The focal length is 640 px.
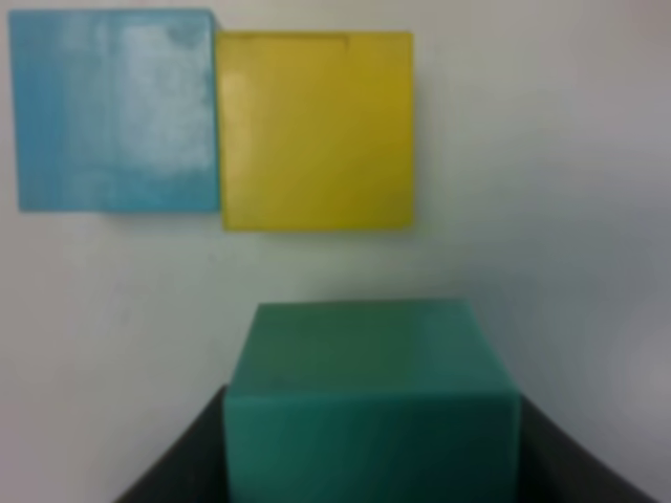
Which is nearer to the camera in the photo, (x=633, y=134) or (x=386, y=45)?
(x=386, y=45)

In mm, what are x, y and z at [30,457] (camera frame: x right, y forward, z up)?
(-82, 172, -55)

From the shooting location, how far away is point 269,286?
0.580 feet

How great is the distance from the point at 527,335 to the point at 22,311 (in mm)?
138

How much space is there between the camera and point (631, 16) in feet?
0.589

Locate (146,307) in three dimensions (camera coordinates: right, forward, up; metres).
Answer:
(-0.052, 0.175, -0.015)

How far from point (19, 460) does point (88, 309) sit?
0.144ft

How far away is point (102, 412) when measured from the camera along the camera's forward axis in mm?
176

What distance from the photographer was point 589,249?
0.587ft

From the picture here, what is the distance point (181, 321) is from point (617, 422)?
0.116m

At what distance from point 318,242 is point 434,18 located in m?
0.069

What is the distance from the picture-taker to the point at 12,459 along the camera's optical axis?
172mm

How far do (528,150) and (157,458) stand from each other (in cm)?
12.8

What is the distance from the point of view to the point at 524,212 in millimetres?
179

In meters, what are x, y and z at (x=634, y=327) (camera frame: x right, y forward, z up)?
(0.084, 0.183, -0.021)

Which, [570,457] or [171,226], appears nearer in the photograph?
[570,457]

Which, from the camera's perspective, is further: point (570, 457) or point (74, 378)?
point (74, 378)

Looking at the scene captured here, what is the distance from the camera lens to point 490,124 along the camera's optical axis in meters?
0.180

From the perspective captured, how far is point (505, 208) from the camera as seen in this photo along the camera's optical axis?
179 mm

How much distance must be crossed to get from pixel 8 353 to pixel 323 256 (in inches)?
3.46

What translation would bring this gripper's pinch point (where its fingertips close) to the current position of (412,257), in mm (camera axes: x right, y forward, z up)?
(18, 57, 29)

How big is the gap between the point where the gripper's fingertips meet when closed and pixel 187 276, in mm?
74

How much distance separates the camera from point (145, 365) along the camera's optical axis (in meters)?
0.176

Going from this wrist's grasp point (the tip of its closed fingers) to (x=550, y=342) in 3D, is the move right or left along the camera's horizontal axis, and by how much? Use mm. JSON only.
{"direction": "right", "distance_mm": 58}
